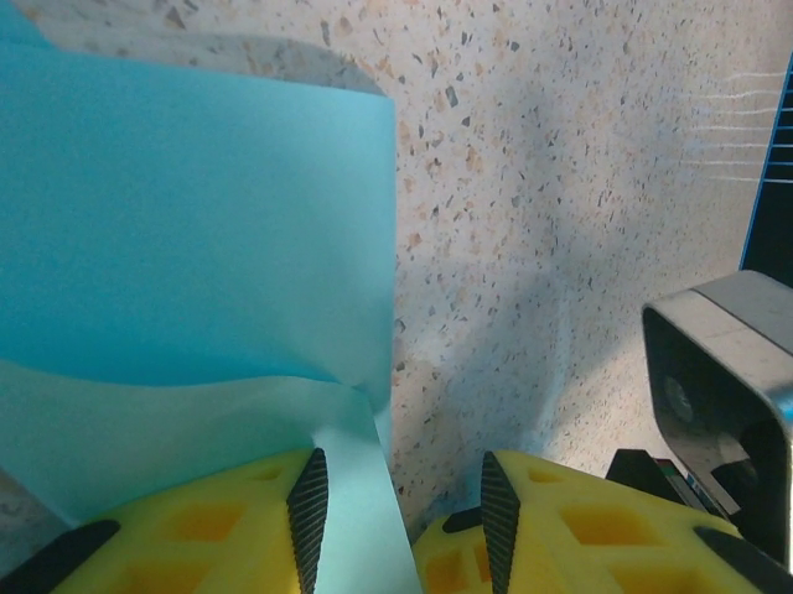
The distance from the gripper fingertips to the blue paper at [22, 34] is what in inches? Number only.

3.4

